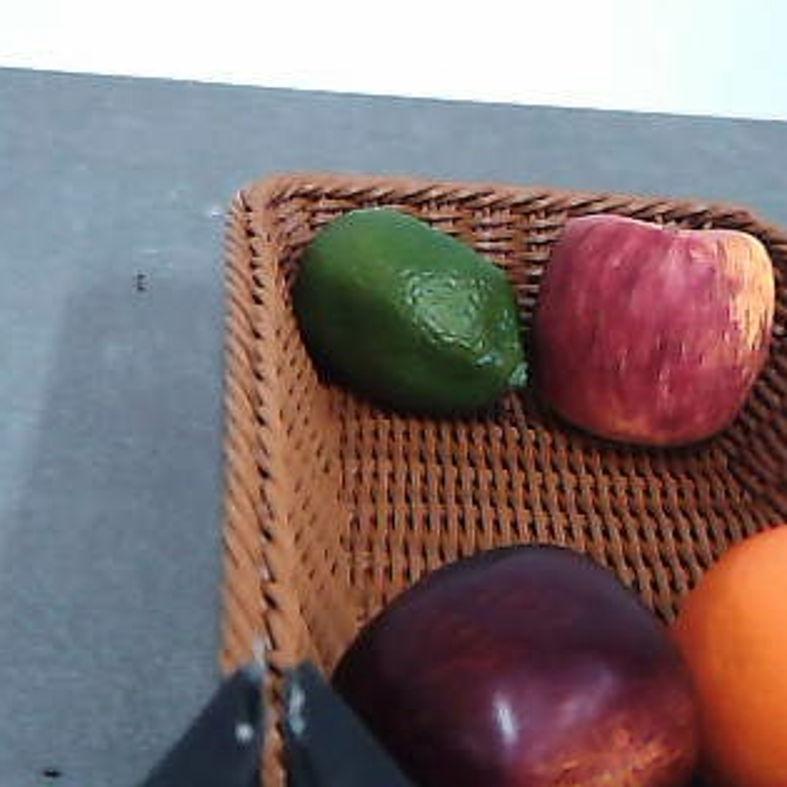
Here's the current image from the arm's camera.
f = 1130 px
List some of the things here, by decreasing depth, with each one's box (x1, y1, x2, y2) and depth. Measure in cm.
green avocado: [292, 207, 527, 415]; 34.7 cm
red apple: [532, 215, 775, 445]; 33.0 cm

